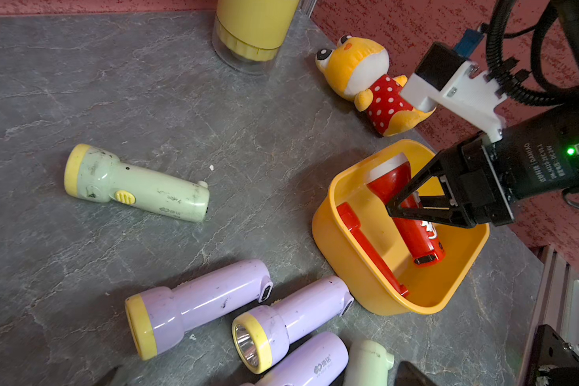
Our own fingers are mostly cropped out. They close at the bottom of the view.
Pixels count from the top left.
the lilac flashlight at [163, 312] lateral offset from the gripper axis: 2.8 in to the left
the lilac flashlight at [163, 312] offset from the fingertips along pointing direction: 3.3 in
